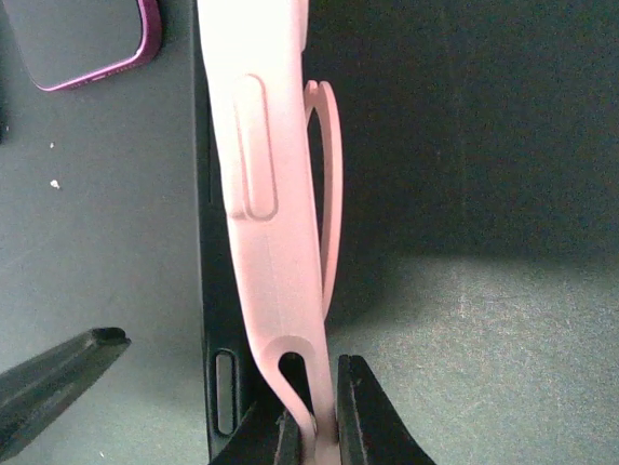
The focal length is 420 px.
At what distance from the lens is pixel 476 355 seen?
0.400 ft

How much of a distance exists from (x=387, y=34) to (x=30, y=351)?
26.2cm

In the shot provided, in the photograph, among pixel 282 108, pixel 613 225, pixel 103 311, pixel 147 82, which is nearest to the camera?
pixel 282 108

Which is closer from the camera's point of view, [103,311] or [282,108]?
[282,108]

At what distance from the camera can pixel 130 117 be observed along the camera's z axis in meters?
0.156

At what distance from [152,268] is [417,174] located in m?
0.117

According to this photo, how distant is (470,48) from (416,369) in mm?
93

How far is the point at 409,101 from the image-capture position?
110 millimetres

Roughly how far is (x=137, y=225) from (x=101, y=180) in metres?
0.025

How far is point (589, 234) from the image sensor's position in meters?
0.100

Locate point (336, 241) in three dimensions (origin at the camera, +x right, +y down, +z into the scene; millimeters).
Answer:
(8, 3, 118)

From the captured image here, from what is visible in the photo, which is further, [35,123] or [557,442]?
[35,123]

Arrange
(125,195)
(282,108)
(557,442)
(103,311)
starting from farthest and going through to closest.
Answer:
(103,311), (125,195), (557,442), (282,108)

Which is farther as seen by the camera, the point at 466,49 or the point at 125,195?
the point at 125,195

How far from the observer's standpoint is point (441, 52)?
0.339 ft

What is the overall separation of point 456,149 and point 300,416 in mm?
76

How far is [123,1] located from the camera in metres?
0.135

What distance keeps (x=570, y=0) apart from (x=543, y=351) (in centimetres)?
8.5

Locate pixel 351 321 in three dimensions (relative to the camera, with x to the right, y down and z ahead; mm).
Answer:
(14, 29, 138)

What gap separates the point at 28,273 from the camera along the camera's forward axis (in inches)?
8.76

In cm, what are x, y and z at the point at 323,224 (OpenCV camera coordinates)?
(0.4, -0.2, 11.7)

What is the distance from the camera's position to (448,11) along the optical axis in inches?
3.93

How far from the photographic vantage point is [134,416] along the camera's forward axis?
216 millimetres
